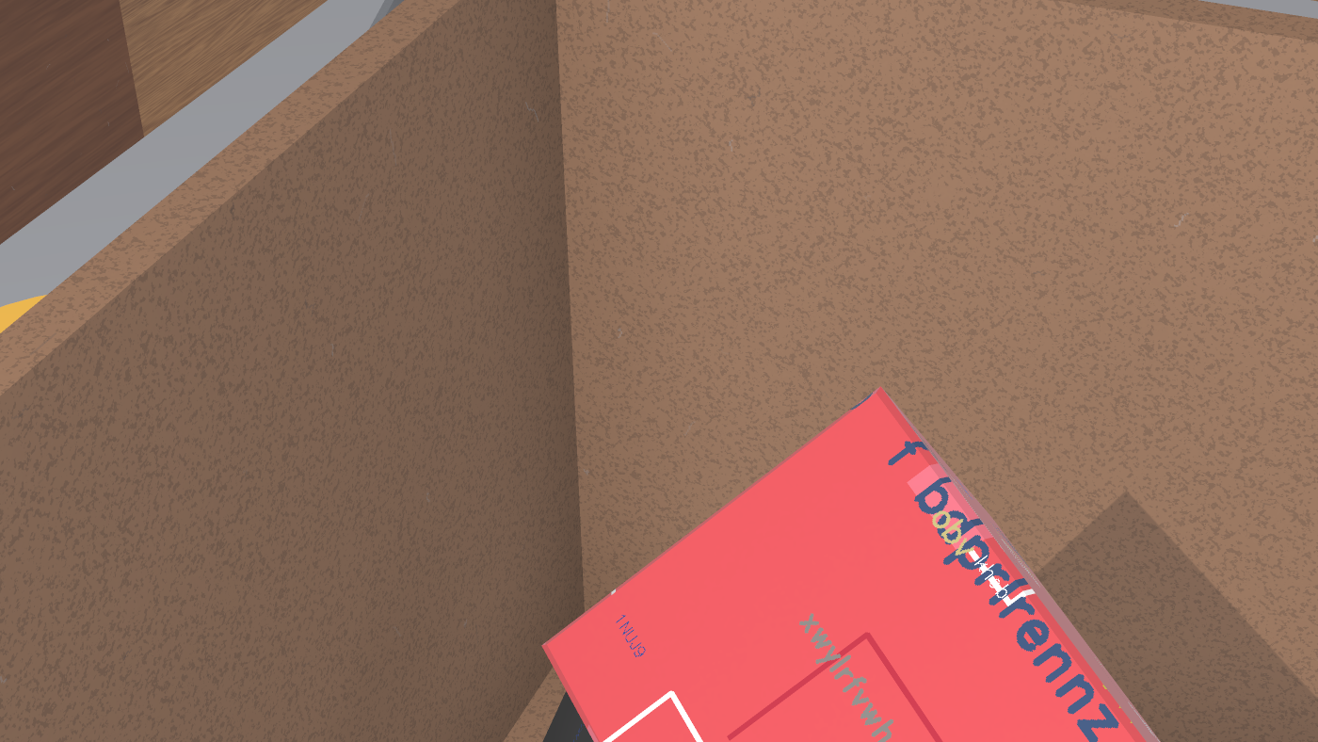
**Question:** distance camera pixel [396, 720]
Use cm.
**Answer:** It's 37 cm away.

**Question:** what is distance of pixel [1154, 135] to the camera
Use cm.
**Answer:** Depth: 33 cm.

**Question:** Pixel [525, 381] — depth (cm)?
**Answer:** I'd say 39 cm.

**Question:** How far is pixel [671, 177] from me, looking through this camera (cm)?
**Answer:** 38 cm from the camera.

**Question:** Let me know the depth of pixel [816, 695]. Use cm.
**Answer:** Approximately 20 cm.

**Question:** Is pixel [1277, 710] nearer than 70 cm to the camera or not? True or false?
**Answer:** True.

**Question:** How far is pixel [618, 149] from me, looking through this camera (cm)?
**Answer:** Roughly 38 cm from the viewpoint.

